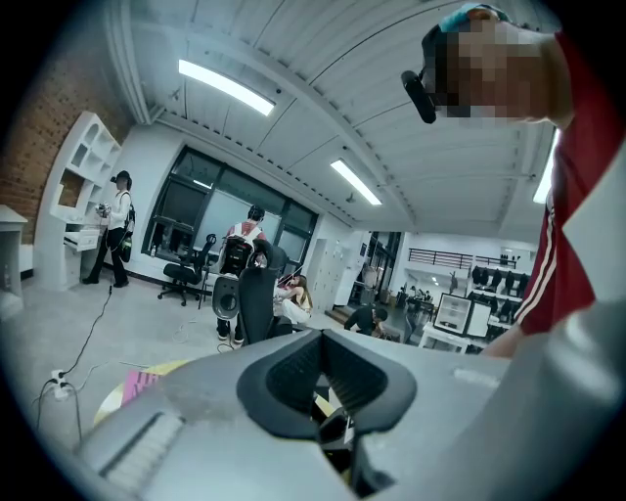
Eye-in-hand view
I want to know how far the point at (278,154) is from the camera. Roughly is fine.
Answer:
2.4 meters
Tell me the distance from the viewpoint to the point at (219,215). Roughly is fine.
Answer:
2.6 meters
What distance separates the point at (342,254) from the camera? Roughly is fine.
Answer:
3.7 meters
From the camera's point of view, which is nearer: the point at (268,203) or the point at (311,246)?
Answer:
The point at (268,203)
